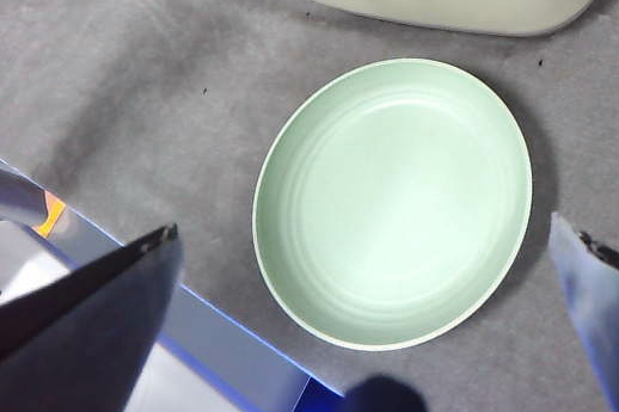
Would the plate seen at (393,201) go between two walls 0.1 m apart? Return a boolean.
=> false
